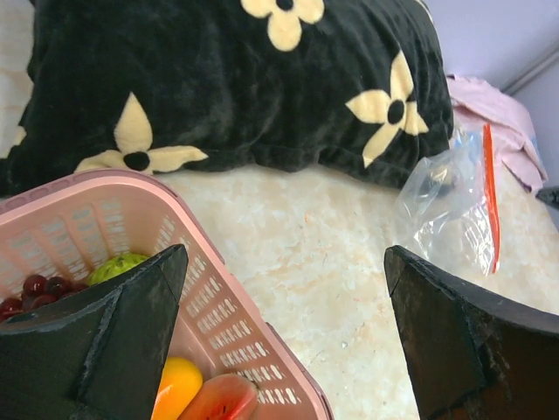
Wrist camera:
Relative to where the hand is now, is the yellow oval toy fruit at (181, 378) left or right?
Answer:
Pretty sure it's left.
Forward gap along the tool axis between gripper tips and the yellow oval toy fruit at (181, 378)?
Answer:
Approximately 5 millimetres.
